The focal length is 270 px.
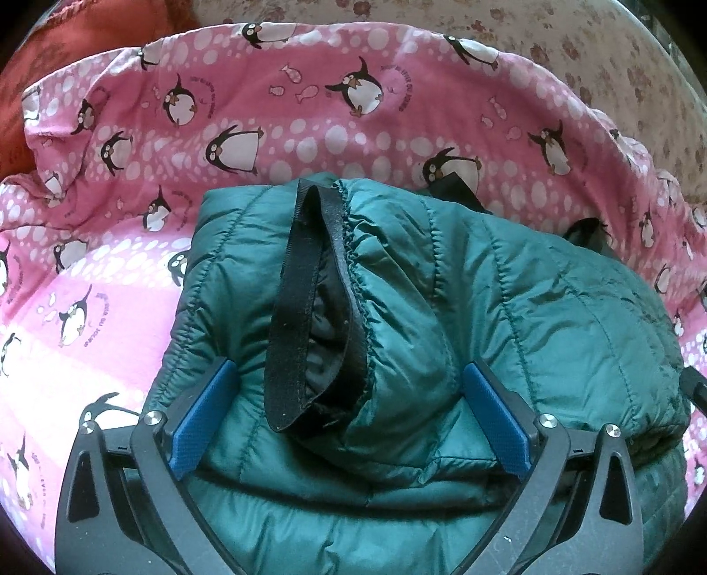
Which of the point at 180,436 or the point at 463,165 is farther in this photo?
the point at 463,165

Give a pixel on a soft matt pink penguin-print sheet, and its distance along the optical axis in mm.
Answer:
(309, 124), 196 mm

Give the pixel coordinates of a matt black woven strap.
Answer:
[296, 319]

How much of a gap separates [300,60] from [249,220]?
174 millimetres

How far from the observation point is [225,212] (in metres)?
0.132

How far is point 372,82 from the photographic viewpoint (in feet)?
0.602

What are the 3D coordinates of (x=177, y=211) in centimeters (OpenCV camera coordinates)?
(-17.0, -7.7, 22.2)

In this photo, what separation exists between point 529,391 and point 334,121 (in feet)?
0.745

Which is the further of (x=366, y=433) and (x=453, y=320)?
(x=453, y=320)

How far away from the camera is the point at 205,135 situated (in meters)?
0.197

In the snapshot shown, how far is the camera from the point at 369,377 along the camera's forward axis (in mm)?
78

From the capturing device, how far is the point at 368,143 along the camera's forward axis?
0.659ft

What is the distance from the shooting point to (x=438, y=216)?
0.115 metres

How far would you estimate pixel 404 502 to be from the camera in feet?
0.250

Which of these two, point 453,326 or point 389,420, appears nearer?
point 389,420

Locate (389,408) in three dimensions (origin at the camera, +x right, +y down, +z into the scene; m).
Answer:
(0.012, 0.036, 0.078)

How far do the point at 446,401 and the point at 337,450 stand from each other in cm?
4.5

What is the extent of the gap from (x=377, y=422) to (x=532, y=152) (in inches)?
9.89

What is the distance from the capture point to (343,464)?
0.078 metres
